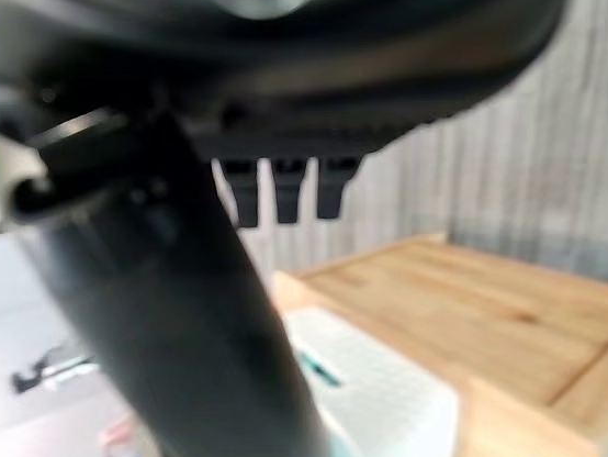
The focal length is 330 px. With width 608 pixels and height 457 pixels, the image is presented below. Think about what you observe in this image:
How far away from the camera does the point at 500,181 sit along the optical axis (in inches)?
25.24

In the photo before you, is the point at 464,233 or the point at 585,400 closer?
the point at 585,400

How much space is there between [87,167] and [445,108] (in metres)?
0.068

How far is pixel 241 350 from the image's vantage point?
7.8 centimetres

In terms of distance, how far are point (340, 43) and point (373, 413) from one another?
31.1cm

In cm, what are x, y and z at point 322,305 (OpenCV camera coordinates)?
(2.5, 10.9, 46.9)

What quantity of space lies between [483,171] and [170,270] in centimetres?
71.5

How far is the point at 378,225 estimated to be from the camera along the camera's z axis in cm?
90.6

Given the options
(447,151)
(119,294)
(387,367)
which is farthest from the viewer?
(447,151)

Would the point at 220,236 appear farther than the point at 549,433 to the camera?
No

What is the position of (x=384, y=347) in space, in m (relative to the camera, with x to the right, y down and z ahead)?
(0.090, 0.134, 0.379)

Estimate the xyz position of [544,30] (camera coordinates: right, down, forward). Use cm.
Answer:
(4.0, -3.3, 5.7)

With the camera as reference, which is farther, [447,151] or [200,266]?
[447,151]

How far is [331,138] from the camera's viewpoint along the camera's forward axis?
8.4 cm

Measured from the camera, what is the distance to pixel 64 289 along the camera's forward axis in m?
0.060

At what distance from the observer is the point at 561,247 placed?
583mm

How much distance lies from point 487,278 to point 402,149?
38.9cm

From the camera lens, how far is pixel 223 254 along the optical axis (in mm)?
73

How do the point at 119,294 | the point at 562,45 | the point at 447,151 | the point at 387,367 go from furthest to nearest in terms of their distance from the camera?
the point at 447,151 > the point at 562,45 > the point at 387,367 > the point at 119,294

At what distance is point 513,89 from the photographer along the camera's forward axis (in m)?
0.591

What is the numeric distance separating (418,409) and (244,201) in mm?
277

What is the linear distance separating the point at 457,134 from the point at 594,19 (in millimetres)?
254

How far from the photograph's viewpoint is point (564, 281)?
1.625 feet
